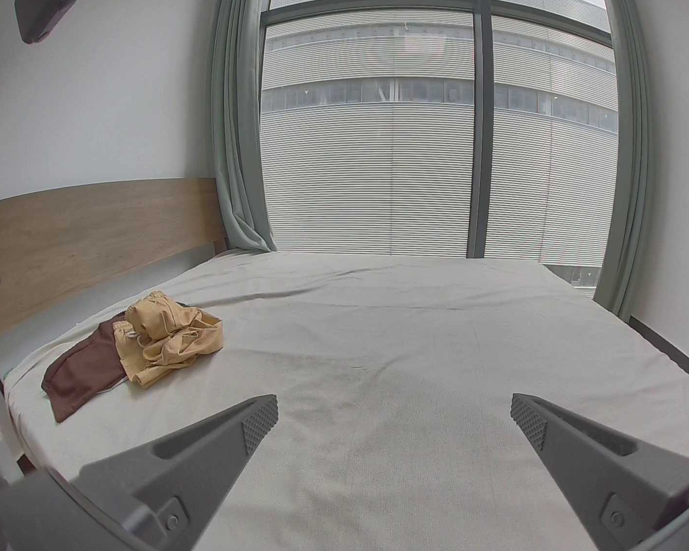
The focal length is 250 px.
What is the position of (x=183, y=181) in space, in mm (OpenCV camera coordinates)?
(-917, -507, 1278)

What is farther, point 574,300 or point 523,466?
point 574,300

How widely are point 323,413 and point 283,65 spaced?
1875 millimetres

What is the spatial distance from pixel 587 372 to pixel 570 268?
49.94 inches

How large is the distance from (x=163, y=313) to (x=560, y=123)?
200.0 centimetres

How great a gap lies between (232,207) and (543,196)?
1884 millimetres

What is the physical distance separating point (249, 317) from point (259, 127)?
3.938ft

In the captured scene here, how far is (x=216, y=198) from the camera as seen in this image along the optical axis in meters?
1.545

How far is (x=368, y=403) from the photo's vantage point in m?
0.428

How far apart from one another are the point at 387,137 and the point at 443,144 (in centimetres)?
33.6

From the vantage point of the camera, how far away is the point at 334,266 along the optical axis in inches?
49.92

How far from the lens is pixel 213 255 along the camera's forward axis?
161.6 centimetres

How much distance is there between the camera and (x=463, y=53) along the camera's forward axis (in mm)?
1108

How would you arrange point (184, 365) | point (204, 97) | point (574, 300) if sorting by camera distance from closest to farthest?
point (184, 365), point (574, 300), point (204, 97)

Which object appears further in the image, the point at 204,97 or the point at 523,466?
the point at 204,97

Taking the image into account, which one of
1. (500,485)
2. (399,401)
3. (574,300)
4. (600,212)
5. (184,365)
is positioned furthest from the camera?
(600,212)

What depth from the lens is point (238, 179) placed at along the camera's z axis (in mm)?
1451

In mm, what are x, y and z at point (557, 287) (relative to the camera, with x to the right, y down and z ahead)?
(902, 57, 837)

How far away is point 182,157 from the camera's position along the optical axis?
1.290m

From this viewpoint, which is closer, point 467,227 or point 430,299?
point 430,299

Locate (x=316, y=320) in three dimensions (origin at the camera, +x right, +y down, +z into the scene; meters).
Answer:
(-0.082, 0.131, 0.739)

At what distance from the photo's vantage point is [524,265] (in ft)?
3.752

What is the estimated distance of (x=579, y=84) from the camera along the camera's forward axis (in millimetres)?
870
